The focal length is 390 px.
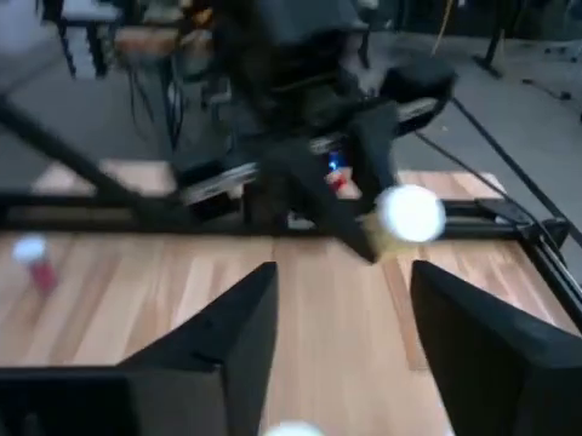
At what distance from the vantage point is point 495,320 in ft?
0.227

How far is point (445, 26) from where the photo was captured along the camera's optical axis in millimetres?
3814

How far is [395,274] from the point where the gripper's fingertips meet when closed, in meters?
0.399

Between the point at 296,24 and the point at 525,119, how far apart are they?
322.9 centimetres

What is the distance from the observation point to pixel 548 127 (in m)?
2.715

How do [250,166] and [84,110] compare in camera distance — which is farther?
[84,110]

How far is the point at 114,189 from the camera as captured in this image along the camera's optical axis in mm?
499

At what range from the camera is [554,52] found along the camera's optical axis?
386.5 cm

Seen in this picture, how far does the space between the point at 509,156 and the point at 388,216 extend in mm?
2583

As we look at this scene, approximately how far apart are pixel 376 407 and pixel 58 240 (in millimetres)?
439

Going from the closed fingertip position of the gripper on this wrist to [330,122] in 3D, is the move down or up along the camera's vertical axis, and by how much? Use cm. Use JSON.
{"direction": "up", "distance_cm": 7.5}

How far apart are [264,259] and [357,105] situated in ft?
1.009

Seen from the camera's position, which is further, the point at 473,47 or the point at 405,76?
the point at 473,47

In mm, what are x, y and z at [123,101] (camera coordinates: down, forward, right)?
(-822, 2825, -1172)

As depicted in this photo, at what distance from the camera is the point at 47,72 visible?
321.0 centimetres

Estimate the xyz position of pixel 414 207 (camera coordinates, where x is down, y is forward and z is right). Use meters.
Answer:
(-0.004, 0.164, 0.052)

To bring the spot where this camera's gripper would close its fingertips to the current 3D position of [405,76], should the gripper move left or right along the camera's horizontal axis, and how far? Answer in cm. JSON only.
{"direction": "right", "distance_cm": 5.2}

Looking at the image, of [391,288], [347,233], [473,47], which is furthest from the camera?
[473,47]

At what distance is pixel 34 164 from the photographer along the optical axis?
215.5 centimetres

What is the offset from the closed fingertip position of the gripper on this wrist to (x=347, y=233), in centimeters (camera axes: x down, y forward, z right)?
(-1.0, 9.1, 1.2)

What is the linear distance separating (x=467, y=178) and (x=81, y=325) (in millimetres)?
602

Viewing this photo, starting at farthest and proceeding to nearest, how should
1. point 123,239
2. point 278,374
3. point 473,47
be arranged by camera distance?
point 473,47 > point 123,239 > point 278,374

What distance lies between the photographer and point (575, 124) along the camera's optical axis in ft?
9.157

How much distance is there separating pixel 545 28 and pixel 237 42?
4.737 metres

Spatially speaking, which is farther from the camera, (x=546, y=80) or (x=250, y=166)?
(x=546, y=80)

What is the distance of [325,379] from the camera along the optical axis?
376mm

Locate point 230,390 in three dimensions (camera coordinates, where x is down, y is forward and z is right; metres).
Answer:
(0.028, 0.064, -0.009)
